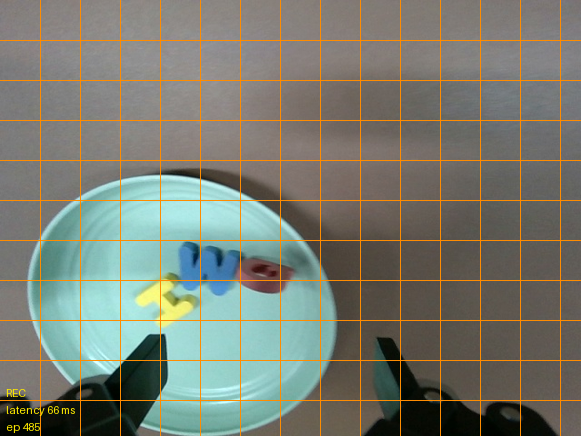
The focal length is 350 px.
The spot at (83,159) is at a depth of 0.219 m.
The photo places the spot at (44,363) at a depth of 0.276 m.
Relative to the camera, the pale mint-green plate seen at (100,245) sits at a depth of 0.235 m.
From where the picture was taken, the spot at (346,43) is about 0.192 m away.
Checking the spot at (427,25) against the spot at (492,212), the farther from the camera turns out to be the spot at (492,212).
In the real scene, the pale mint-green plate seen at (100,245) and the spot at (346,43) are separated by 0.200 m, point to point.
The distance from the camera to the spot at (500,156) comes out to 0.210 m.
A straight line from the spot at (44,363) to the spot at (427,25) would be 0.358 m long.
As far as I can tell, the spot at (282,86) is 0.201 m from the camera.
